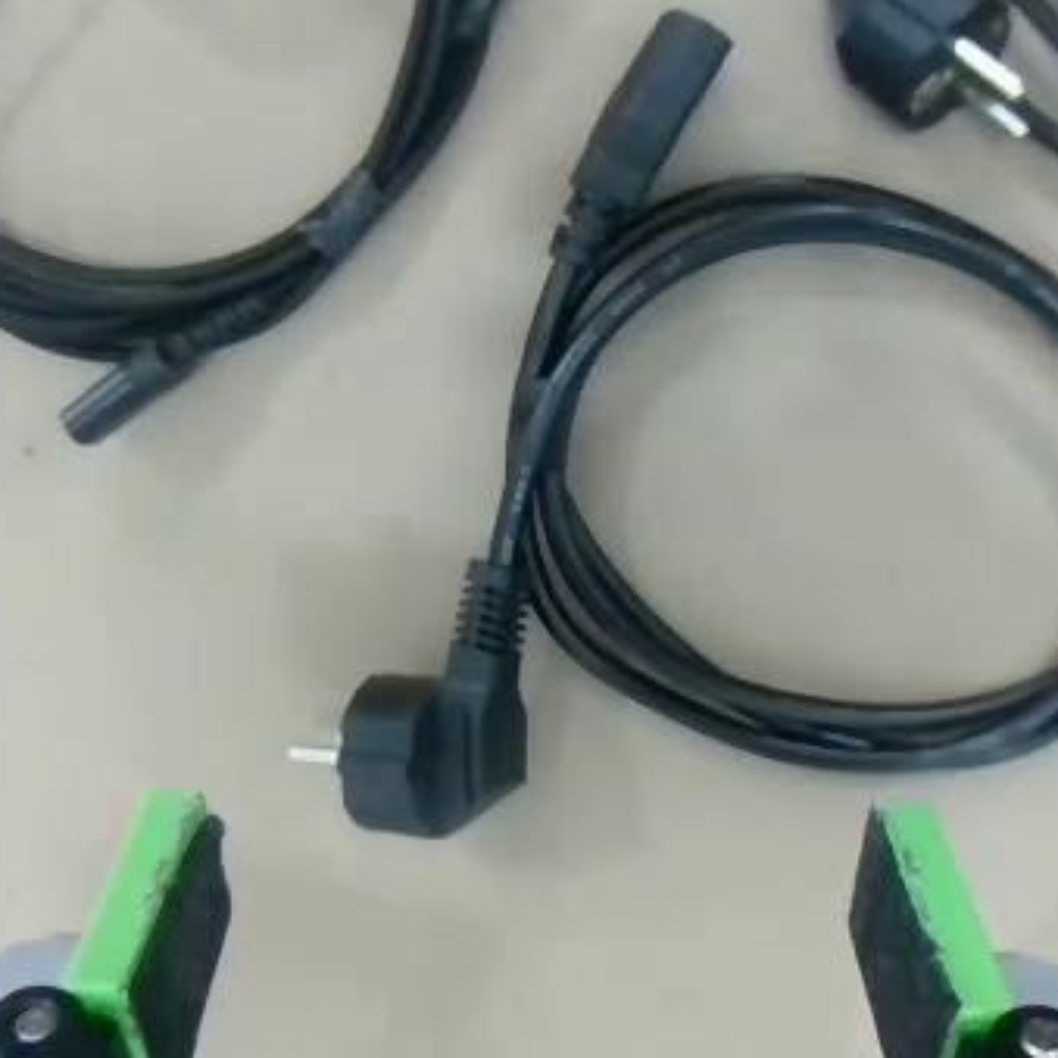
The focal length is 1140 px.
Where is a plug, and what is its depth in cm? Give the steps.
Pixel: (422, 753)
Edge pixels: (412, 675), (522, 781)
Size in the image = sqrt((522 - 412)^2 + (781 - 675)^2) = 153 px
Actual size: about 3.4 cm
Distance = focal length * actual size / size in the image = 1140 * 3.4 / 153 = 25.3 cm
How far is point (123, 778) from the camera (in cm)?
27.7
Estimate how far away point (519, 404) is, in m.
0.249
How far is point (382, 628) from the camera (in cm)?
27.0
